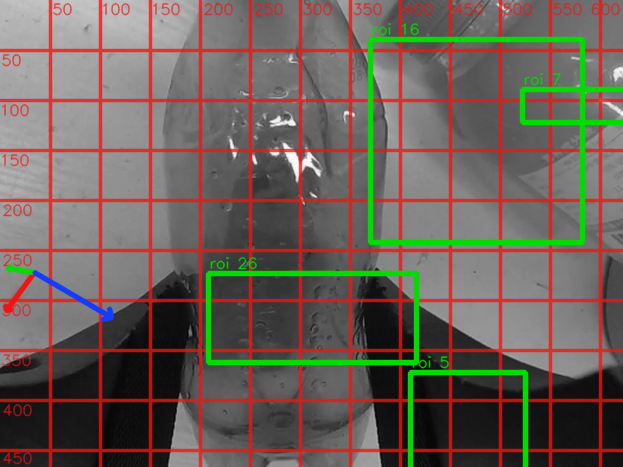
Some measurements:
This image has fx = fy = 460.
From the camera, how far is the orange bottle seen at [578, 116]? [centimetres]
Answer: 11.7 cm
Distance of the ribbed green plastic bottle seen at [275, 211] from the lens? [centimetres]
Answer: 10.5 cm
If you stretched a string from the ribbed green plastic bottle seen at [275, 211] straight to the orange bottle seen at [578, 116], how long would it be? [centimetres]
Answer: 8.1 cm
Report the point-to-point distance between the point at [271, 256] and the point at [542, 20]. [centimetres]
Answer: 9.0 cm
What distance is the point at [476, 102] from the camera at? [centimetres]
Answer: 13.5 cm
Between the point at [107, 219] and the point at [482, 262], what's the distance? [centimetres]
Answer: 14.1 cm
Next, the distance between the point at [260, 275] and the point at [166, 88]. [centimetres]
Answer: 7.0 cm
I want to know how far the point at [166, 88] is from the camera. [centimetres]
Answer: 14.0 cm
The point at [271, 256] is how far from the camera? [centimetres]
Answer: 10.9 cm
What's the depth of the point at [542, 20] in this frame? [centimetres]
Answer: 11.6 cm
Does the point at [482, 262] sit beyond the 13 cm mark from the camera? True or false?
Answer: true
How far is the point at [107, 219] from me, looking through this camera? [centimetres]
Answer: 14.6 cm
